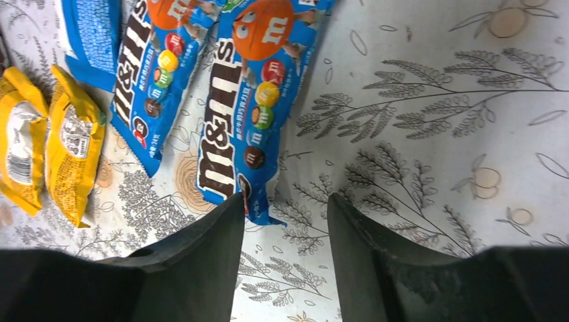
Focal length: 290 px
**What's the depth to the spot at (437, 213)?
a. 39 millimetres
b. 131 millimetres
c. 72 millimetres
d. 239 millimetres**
b

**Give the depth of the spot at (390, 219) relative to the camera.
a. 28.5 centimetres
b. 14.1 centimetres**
b

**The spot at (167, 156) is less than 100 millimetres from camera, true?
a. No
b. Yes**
a

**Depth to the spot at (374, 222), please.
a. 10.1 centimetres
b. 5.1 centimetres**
a

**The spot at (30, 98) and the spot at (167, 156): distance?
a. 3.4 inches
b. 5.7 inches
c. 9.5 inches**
b

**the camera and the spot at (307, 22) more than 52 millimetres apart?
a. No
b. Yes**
b

